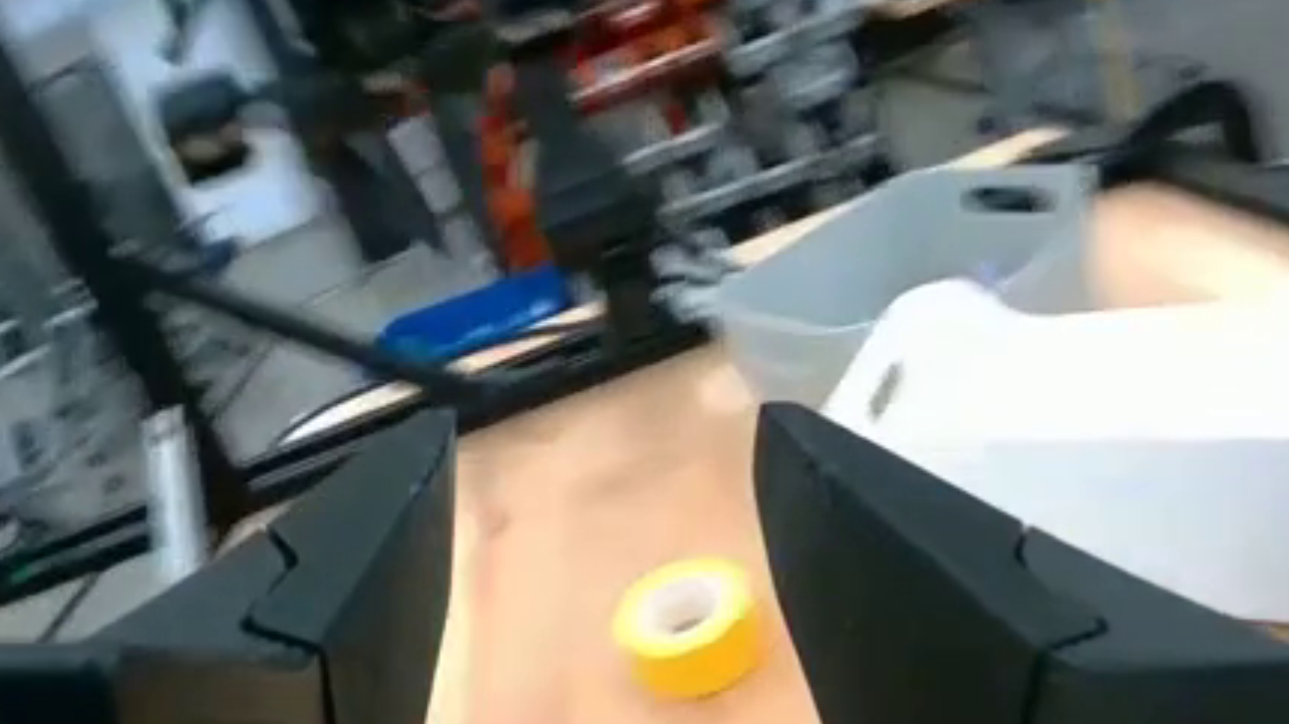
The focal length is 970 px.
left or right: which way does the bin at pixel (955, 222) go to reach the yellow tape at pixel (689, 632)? Left.
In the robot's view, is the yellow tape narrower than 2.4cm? No.
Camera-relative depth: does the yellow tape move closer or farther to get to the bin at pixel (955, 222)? Farther.
